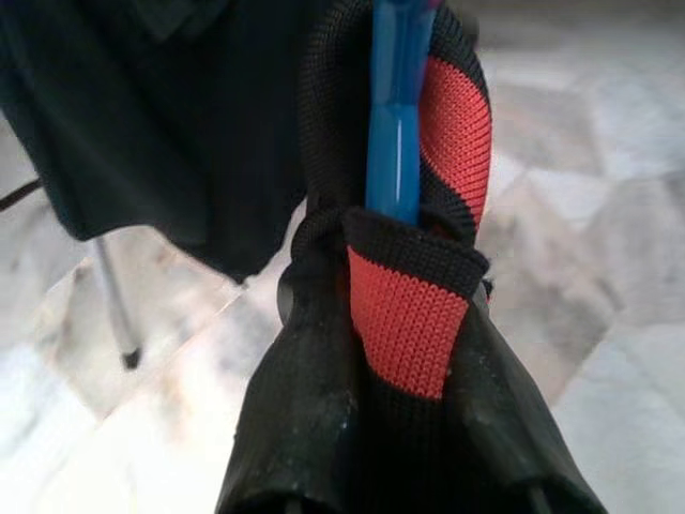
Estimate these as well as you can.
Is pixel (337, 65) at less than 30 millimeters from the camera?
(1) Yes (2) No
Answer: (2)
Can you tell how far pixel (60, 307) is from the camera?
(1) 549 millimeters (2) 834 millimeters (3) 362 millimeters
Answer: (2)
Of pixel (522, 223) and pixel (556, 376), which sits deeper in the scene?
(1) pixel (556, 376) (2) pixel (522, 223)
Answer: (2)
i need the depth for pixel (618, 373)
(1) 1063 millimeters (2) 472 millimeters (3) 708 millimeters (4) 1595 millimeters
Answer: (3)
